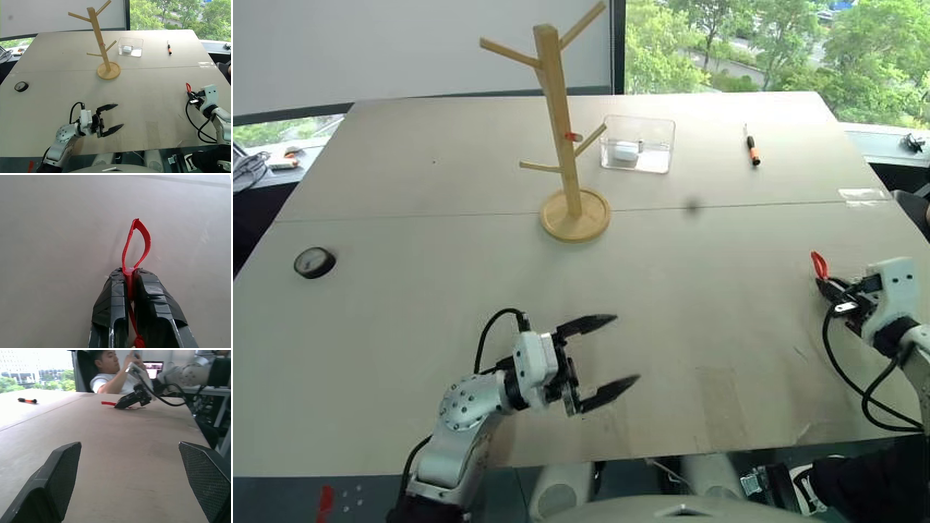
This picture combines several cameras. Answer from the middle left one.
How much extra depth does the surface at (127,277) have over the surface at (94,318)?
2.6 centimetres.
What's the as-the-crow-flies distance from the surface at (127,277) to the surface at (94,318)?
3.4 centimetres.
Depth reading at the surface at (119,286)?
6.9 centimetres.
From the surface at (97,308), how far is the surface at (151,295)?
2.5 centimetres.
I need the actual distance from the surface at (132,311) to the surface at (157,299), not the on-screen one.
2.5 centimetres.
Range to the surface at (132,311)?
8.3 centimetres.
